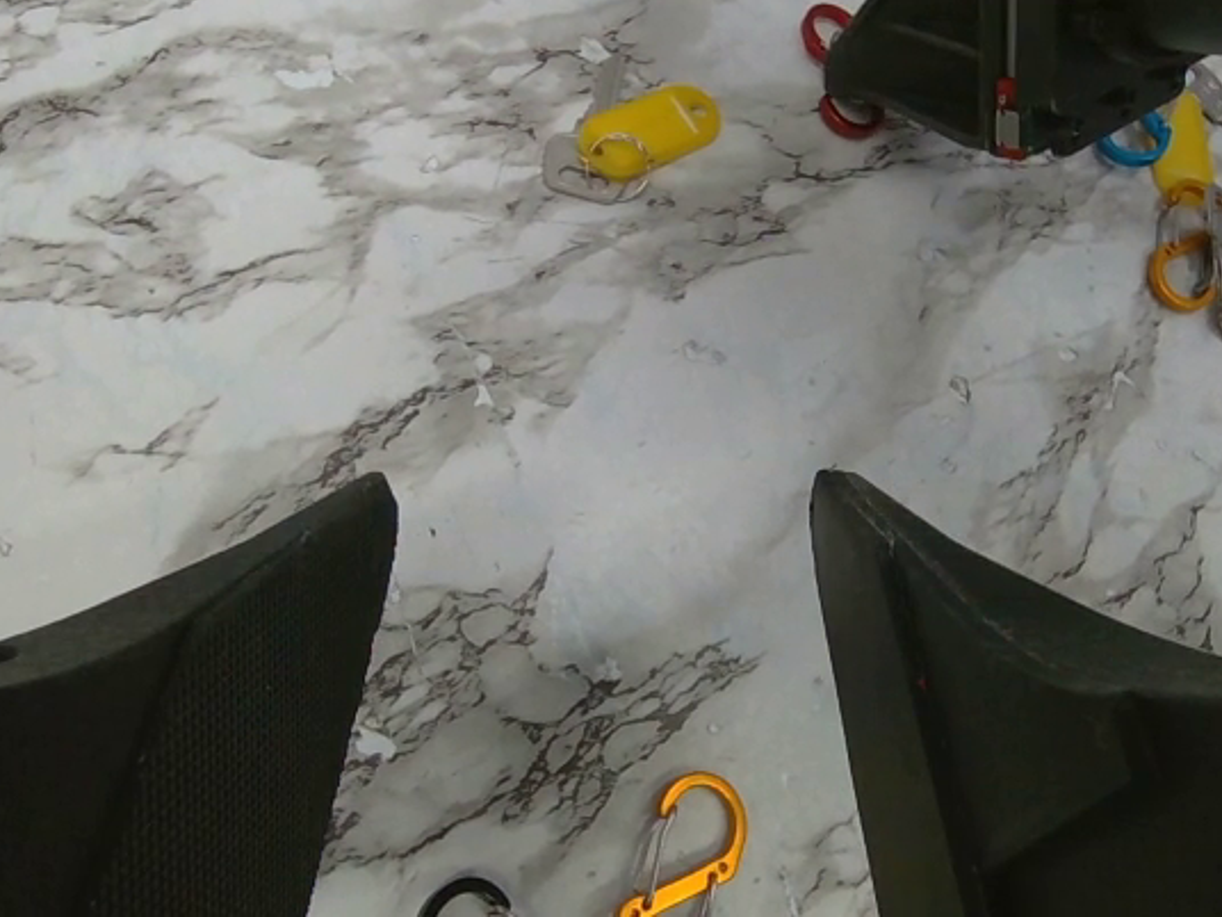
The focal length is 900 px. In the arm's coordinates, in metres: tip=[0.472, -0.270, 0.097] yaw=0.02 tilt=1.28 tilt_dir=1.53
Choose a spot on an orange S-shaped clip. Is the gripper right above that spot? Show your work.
Orange S-shaped clip: at (701, 881)
Where the gripper would land: (547, 579)
Error right in the picture ≈ 0.037 m
Error up in the picture ≈ -0.068 m
Picture right, in the arm's axes = (cos(yaw), sin(yaw)) = (cos(0.02), sin(0.02)) = (1.000, 0.020)
Picture up, in the arm's axes = (-sin(yaw), cos(yaw)) = (-0.020, 1.000)
Move = error right * picture right + error up * picture up = 0.037 * (1.000, 0.020) + (-0.068) * (-0.020, 1.000) = (0.038, -0.067) m
New position = tip + move = (0.472, -0.270) + (0.038, -0.067) = (0.510, -0.337) m
Distance to move = sqrt(0.038^2 + (-0.067)^2) = 0.077 m
Lined up (within 0.02 m)? 0.077 >= 0.02, so no
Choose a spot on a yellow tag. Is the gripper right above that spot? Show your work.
Yellow tag: at (641, 135)
Where the gripper would land: (547, 579)
Error right in the picture ≈ 0.021 m
Error up in the picture ≈ 0.129 m
Picture right, in the arm's axes = (cos(yaw), sin(yaw)) = (cos(0.02), sin(0.02)) = (1.000, 0.020)
Picture up, in the arm's axes = (-sin(yaw), cos(yaw)) = (-0.020, 1.000)
Move = error right * picture right + error up * picture up = 0.021 * (1.000, 0.020) + 0.129 * (-0.020, 1.000) = (0.018, 0.129) m
New position = tip + move = (0.472, -0.270) + (0.018, 0.129) = (0.490, -0.141) m
Distance to move = sqrt(0.018^2 + 0.129^2) = 0.130 m
Lined up (within 0.02 m)? 0.130 >= 0.02, so no
